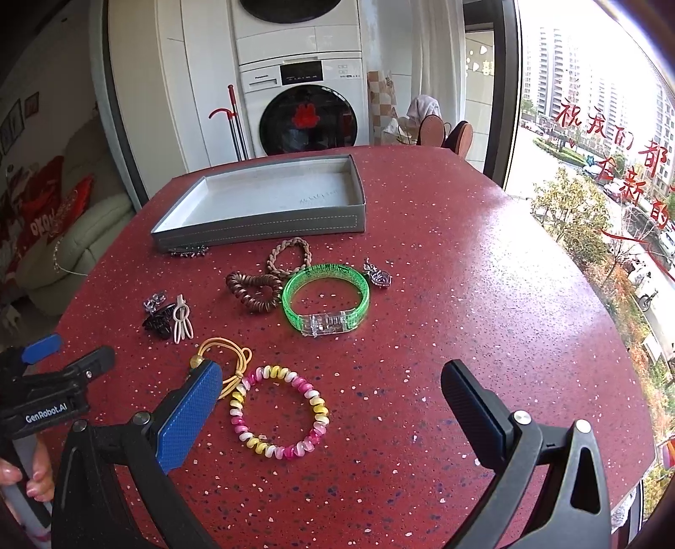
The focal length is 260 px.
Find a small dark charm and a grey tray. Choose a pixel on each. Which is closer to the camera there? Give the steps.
Small dark charm: at (380, 279), depth ≈ 23.8 cm
Grey tray: at (277, 197), depth ≈ 38.2 cm
Depths: 23.8 < 38.2
Closer: small dark charm
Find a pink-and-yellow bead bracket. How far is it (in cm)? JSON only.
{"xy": [270, 372], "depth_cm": 17.6}
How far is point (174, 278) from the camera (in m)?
0.272
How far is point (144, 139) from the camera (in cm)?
77.4
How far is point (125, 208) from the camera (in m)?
0.942
